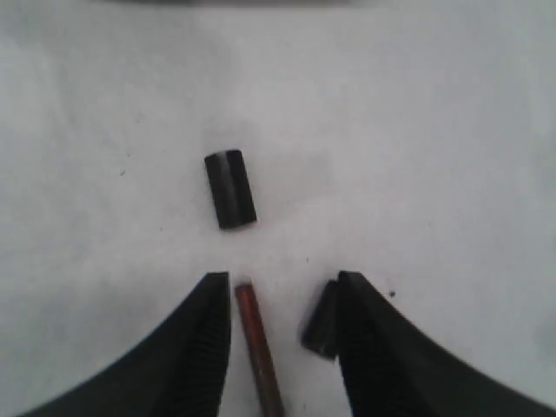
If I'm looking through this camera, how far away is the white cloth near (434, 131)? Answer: Roughly 10.7 in.
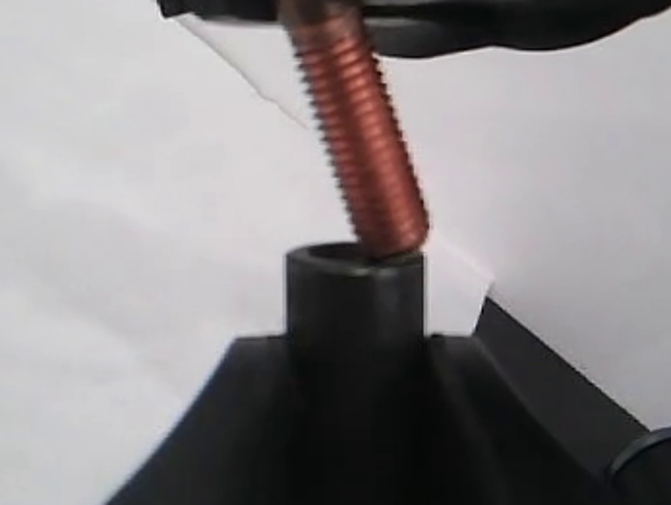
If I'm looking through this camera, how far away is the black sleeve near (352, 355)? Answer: Roughly 4.4 in.
